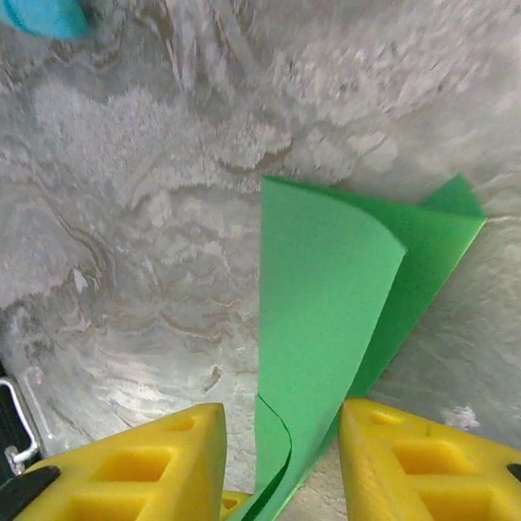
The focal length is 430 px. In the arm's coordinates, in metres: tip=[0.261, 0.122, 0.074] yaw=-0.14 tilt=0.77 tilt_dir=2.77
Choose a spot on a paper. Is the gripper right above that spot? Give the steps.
Paper: pixel (326, 276)
Where the gripper would land: (406, 334)
Gap right in the picture ≈ -0.026 m
Gap up in the picture ≈ 0.017 m
Picture right, in the arm's axes = (cos(yaw), sin(yaw)) = (cos(-0.14), sin(-0.14)) = (0.990, -0.140)
Picture up, in the arm's axes = (-sin(yaw), cos(yaw)) = (0.140, 0.990)
Move = gap right × picture right + gap up × picture up = -0.026 × (0.990, -0.140) + 0.017 × (0.140, 0.990) = (-0.023, 0.020) m
Goal = tip + move = (0.261, 0.122) + (-0.023, 0.020) = (0.238, 0.142) m
Distance to move = √((-0.023)² + 0.020²) = 0.030 m
Lined up (within 0.02 m)? 0.030 ≥ 0.02, so no
